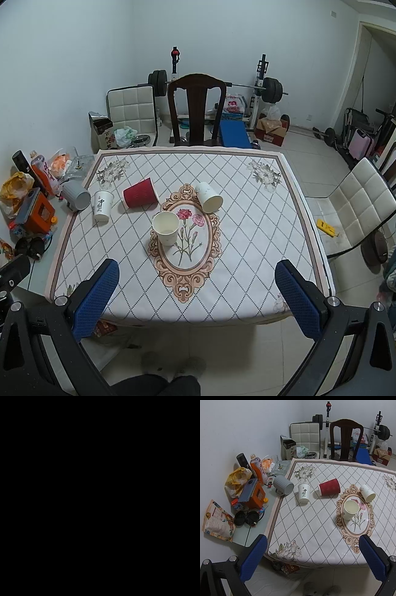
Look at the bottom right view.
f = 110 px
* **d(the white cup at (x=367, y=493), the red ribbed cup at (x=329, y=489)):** 215 millimeters
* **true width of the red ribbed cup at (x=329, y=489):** 76 millimeters
